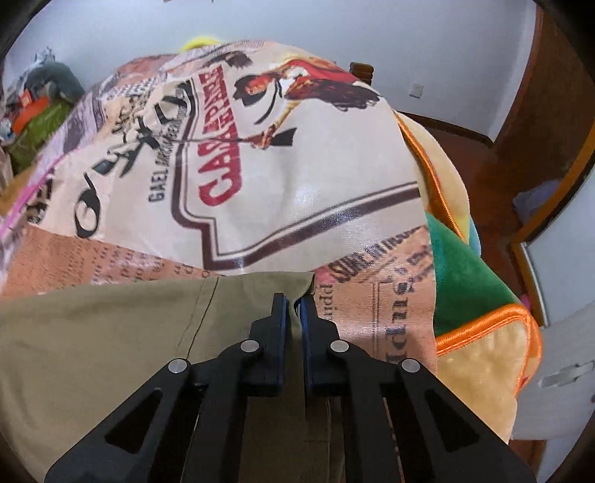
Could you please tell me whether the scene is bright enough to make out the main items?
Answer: Yes, the scene is lit well enough to see the main items clearly.
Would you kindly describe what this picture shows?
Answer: A black two-fingered gripper holds the edge of an olive-khaki fabric in front of a heap covered by a printed sheet, with a room's wall and reddish-brown floor behind.
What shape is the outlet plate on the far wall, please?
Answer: Roughly rectangular
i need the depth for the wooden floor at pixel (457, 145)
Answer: 118.7 centimeters.
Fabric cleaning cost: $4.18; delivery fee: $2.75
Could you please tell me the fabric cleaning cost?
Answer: The fabric cleaning cost is $4.18.
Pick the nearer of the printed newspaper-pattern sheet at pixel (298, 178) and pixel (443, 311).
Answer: Pixel (443, 311).
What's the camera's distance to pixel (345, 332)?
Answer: 10.7 centimeters.
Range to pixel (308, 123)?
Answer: 16.1 centimeters.
